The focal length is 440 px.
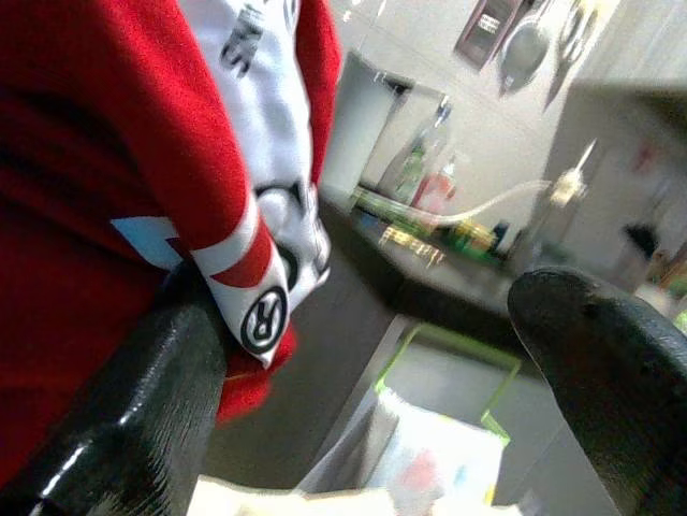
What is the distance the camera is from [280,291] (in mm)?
92

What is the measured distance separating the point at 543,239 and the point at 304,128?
1199 millimetres

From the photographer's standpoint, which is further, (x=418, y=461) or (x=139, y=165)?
(x=418, y=461)

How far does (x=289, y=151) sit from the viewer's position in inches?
4.50

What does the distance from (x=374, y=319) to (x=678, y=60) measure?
2.859 ft

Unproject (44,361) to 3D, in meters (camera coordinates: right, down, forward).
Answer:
(-0.054, 0.019, 0.078)

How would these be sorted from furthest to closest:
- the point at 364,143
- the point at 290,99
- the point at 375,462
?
the point at 364,143, the point at 375,462, the point at 290,99

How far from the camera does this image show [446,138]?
0.964m

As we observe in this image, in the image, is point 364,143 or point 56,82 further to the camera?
point 364,143

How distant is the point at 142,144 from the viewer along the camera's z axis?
64 mm

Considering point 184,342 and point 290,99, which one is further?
point 290,99

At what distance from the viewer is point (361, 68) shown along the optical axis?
2.599 ft

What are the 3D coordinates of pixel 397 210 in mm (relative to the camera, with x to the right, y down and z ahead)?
(120, -94, 924)

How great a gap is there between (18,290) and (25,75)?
0.124ft

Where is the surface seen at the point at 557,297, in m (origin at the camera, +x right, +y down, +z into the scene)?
(0.043, 0.008, 0.085)

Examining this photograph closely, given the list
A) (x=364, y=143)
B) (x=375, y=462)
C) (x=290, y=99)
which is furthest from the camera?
(x=364, y=143)

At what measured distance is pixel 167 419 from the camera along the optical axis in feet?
0.197

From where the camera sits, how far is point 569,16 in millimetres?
978

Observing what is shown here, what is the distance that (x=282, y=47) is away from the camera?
10.1 cm

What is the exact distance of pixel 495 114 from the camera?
1.014 metres

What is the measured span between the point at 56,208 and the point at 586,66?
1228 mm

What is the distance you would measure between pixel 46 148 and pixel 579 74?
4.007 feet

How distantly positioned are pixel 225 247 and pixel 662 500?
0.246ft
